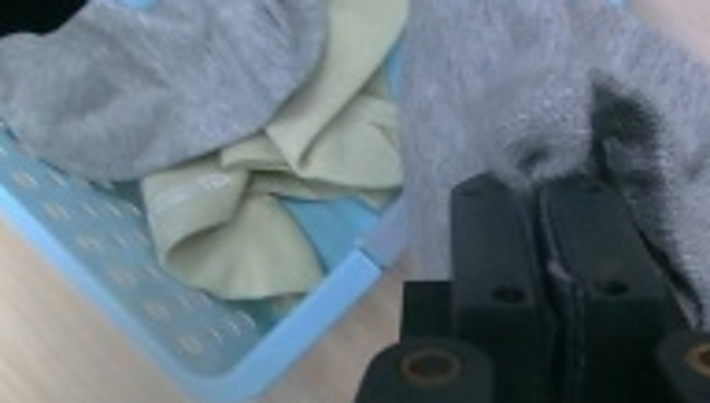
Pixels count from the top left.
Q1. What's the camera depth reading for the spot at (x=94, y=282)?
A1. 24.6cm

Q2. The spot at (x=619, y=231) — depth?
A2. 8.9cm

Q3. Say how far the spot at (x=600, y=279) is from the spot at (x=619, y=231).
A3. 1.2cm

